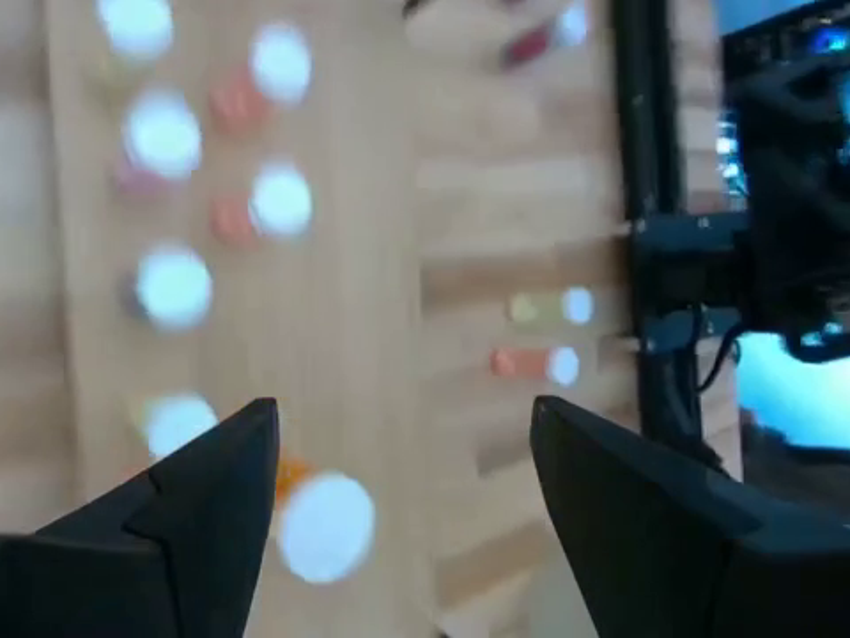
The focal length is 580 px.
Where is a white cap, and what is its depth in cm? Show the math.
Pixel: (324, 534)
Edges: (288, 567), (363, 491)
Span in the image = sqrt((363 - 288)^2 + (567 - 491)^2) = 107 px
Real span ≈ 4.4 cm
Distance = focal length * real span / span in the image = 580 * 4.4 / 107 = 23.9 cm
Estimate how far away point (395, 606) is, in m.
0.341
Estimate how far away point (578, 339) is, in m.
0.495
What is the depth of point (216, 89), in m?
0.283
